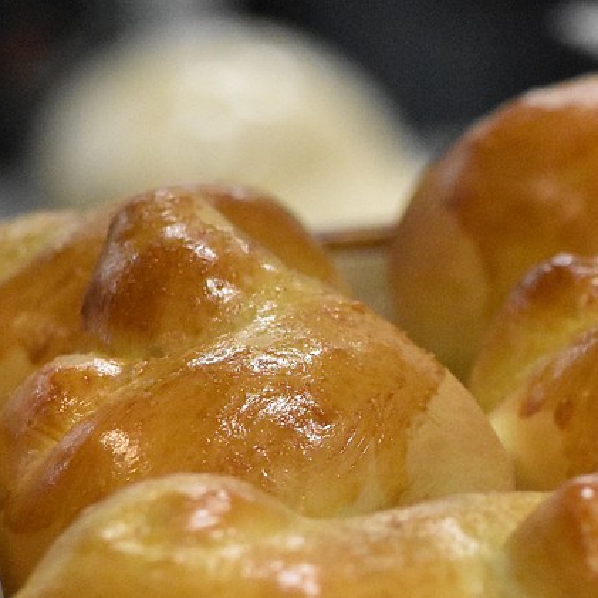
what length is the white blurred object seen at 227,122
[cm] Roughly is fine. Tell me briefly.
Looks like 11cm.
